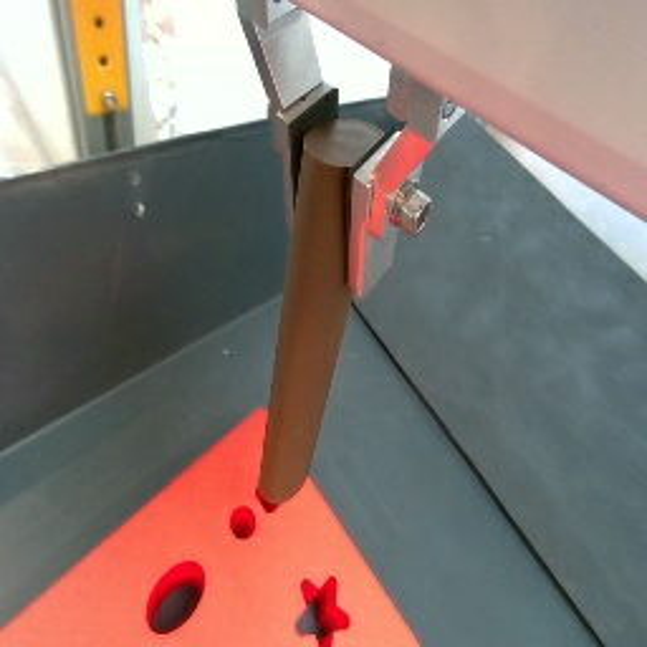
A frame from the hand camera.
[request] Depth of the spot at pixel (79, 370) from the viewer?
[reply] approx. 32 centimeters
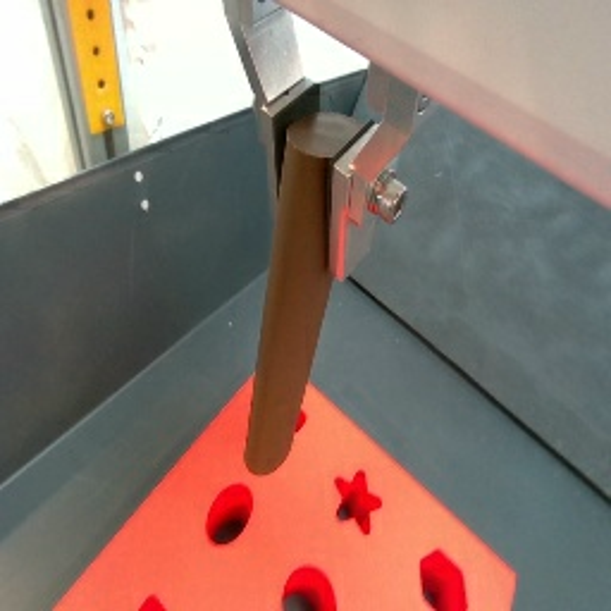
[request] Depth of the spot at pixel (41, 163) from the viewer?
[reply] approx. 38 centimeters
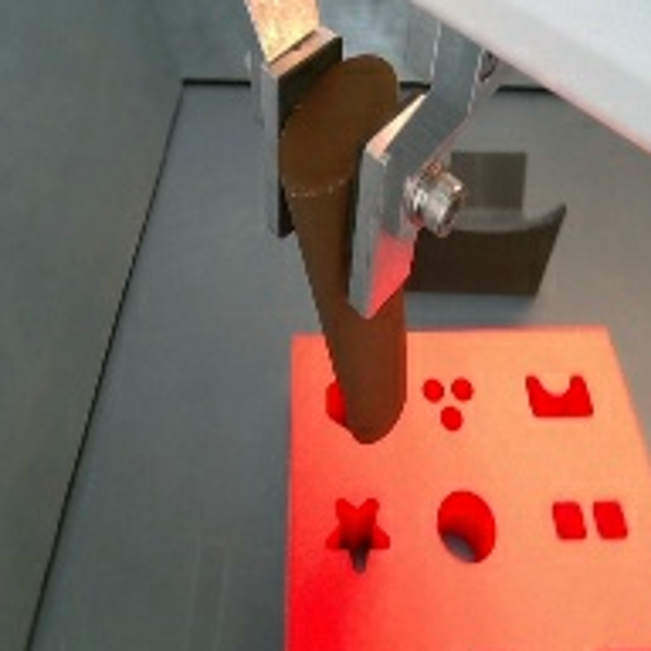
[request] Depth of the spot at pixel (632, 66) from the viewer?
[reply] approx. 6 centimeters
